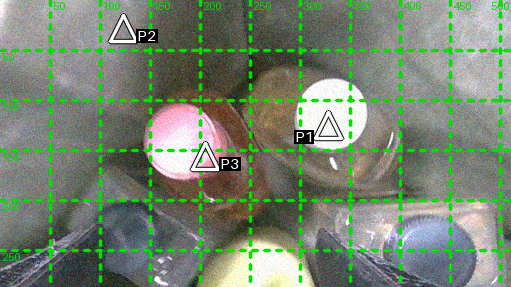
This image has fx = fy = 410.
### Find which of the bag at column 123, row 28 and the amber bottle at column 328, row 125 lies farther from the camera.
The amber bottle

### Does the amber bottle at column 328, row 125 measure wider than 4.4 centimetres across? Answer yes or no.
Yes

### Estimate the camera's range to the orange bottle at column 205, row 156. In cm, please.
About 16.4 centimetres

